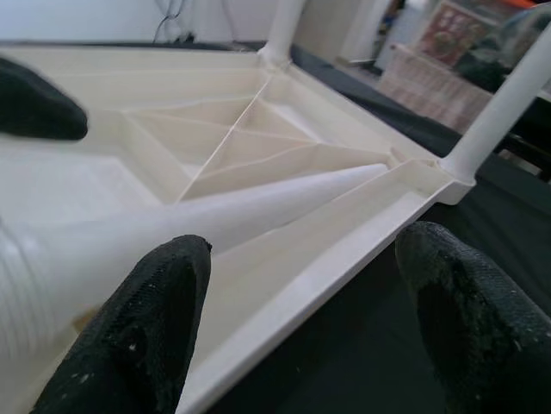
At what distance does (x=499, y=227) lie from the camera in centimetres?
46.7

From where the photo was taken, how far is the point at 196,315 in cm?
8.9

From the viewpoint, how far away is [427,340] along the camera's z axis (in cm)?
8.2

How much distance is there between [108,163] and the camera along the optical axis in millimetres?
287

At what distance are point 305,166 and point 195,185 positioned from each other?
5.55 inches

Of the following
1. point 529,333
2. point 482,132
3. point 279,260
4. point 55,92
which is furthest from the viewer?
point 482,132

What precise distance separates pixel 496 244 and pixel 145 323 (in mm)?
471

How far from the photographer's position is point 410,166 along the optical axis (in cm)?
45.6

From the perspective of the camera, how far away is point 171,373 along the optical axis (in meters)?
0.073

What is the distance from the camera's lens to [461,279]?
7.0 cm

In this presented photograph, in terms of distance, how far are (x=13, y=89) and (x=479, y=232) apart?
1.555ft

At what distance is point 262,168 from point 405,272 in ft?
0.768

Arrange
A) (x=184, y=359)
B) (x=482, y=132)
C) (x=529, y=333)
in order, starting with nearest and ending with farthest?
1. (x=529, y=333)
2. (x=184, y=359)
3. (x=482, y=132)

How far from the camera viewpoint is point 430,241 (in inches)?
3.35

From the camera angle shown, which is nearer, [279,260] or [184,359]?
[184,359]

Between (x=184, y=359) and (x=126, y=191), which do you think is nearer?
(x=184, y=359)

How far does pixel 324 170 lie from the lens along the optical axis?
0.397m

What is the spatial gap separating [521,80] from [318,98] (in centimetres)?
24.6

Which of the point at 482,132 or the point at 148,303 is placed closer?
the point at 148,303

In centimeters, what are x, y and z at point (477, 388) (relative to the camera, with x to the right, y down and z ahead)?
(3.7, 3.4, 6.5)

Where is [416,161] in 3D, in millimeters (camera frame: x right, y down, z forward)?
(184, -56, 459)

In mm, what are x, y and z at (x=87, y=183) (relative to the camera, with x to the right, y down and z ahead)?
(-143, -16, 263)

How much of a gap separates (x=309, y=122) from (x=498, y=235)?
28.8cm
